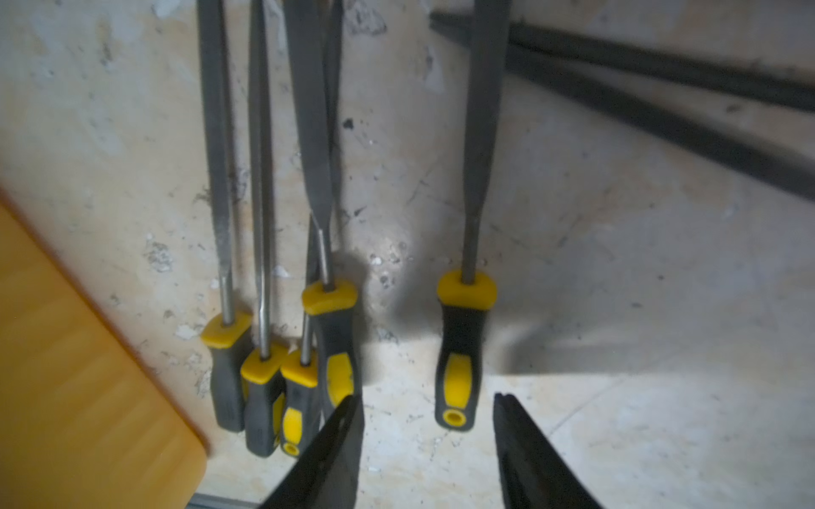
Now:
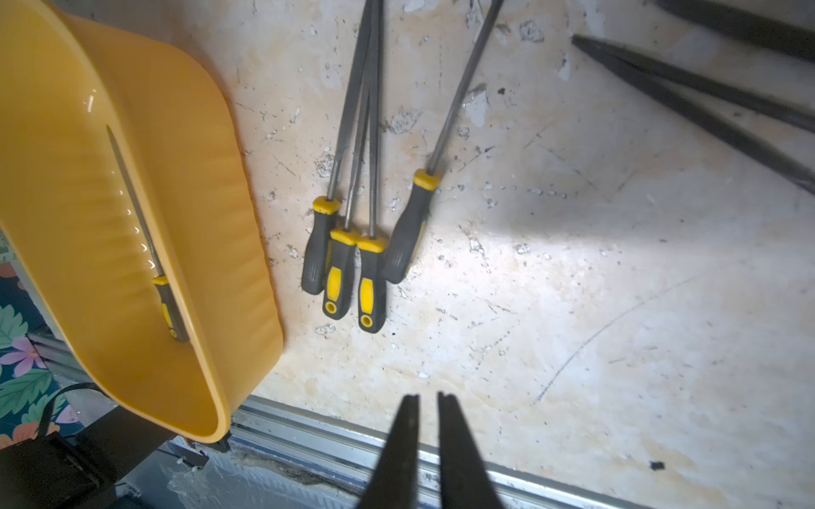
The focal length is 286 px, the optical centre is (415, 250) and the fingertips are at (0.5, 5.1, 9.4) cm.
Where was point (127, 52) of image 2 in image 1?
out of view
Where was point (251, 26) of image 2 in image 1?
out of view
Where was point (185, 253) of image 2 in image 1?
out of view
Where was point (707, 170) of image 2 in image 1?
[691, 202]
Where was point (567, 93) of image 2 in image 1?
[448, 113]
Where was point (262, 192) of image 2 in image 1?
[101, 296]
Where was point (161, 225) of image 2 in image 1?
out of view
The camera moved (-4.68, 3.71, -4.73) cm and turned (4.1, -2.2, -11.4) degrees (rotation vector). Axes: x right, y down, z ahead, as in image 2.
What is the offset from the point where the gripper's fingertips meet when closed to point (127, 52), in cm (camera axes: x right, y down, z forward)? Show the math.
In image 1: out of view, so can't triangulate
Estimated depth ≈ 12.2 cm
Right of the camera ≈ -12.3 cm
Down from the camera ≈ -7.9 cm
Offset = (right, down, depth) − fingertips = (-12.3, -7.9, 12.2) − (0.5, 5.1, 9.4) = (-12.8, -13.0, 2.8) cm
If I closed now, would that point be between the fingertips? no
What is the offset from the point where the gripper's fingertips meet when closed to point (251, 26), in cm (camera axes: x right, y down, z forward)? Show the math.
In image 1: out of view, so can't triangulate
Estimated depth ≈ 15.3 cm
Right of the camera ≈ -8.8 cm
Down from the camera ≈ -11.2 cm
Offset = (right, down, depth) − fingertips = (-8.8, -11.2, 15.3) − (0.5, 5.1, 9.4) = (-9.3, -16.3, 5.9) cm
If I closed now, would that point be between the fingertips? no
